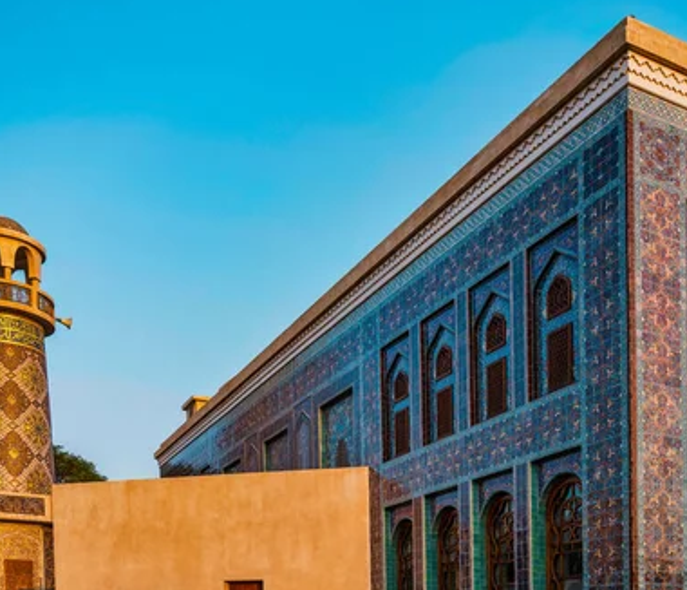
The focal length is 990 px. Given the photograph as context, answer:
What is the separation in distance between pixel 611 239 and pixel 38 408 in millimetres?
24184

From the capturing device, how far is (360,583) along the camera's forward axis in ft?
60.5

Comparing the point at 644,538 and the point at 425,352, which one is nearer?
the point at 644,538

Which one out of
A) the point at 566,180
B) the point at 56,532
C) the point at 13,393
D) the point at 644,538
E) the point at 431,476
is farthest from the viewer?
the point at 13,393

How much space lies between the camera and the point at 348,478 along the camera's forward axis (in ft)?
62.8

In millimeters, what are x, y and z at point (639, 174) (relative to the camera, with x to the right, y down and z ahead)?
(3685, -1502, 12166)

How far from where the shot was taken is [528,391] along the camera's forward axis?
1405cm

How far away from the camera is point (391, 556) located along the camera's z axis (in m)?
18.2

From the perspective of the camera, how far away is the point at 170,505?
19692mm

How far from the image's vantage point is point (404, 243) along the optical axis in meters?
18.3

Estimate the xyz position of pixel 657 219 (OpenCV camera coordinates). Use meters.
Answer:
(3.94, -0.95, 12.22)

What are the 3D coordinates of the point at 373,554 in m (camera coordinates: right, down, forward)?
(0.56, 4.93, 18.58)

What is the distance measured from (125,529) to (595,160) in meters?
12.2

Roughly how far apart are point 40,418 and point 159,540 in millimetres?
13955

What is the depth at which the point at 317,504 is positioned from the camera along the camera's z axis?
19.0 meters

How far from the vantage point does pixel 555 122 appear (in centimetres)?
1375

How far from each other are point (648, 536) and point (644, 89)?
5550mm

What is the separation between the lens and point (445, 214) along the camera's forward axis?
55.3 feet

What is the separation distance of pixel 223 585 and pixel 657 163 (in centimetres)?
1173

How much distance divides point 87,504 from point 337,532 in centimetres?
523

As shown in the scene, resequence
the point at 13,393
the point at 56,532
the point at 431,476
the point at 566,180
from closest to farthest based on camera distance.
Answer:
the point at 566,180, the point at 431,476, the point at 56,532, the point at 13,393

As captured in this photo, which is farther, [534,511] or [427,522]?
[427,522]

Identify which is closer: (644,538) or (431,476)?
(644,538)
